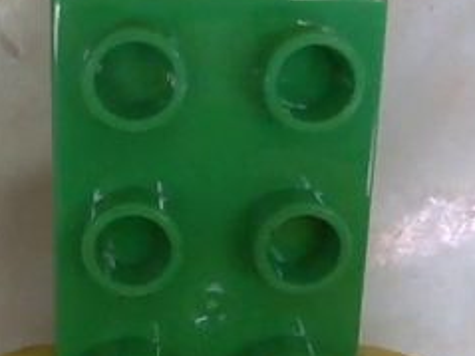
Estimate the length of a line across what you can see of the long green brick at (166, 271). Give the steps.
Real size: about 3.1 cm
Opposite edges: (56, 271), (364, 271)
Size in the image = 364 - 56 = 308 px
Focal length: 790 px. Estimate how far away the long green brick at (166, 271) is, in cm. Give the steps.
Distance = focal length * real size / size in the image = 790 * 3.1 / 308 = 8.0 cm
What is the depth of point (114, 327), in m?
0.079
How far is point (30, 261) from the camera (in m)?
0.097
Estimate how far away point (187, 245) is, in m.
0.078
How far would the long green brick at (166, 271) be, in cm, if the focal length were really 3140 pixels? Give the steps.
Distance = focal length * real size / size in the image = 3140 * 3.1 / 308 = 31.6 cm
